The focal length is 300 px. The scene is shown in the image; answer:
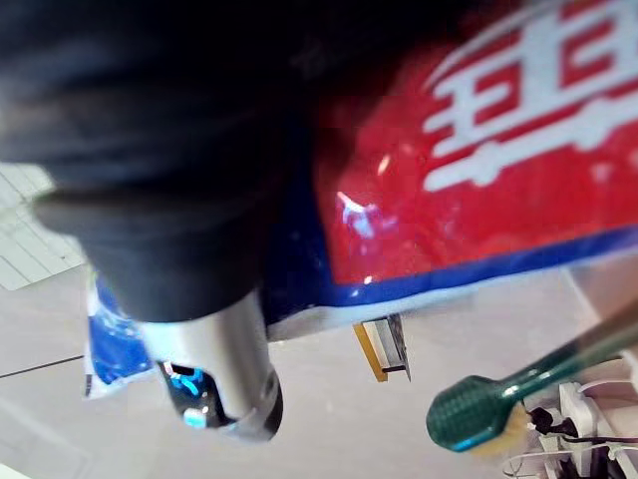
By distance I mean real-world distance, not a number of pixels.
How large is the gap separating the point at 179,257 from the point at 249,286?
22 mm

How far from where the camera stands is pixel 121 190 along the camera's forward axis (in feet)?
0.25

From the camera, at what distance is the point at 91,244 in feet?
0.27

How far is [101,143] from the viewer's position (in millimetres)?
87

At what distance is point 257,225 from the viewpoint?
8.2 cm

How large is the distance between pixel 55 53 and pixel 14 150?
2.9 centimetres

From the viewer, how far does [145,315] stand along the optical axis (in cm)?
9.6

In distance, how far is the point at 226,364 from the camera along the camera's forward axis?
0.11 m

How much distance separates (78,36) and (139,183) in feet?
0.11

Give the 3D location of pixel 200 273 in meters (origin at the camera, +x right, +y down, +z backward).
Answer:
(-0.029, 0.006, -0.081)

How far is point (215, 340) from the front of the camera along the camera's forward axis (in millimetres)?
101

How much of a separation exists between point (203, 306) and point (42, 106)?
0.06 metres

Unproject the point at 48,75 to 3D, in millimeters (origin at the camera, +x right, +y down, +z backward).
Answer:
(-50, -34, -58)

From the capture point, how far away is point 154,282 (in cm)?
8.6

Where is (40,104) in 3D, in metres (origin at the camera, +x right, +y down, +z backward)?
(-0.055, -0.030, -0.061)

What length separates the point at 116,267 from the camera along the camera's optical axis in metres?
0.09

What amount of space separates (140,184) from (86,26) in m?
0.04

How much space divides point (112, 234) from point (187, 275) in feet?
0.07
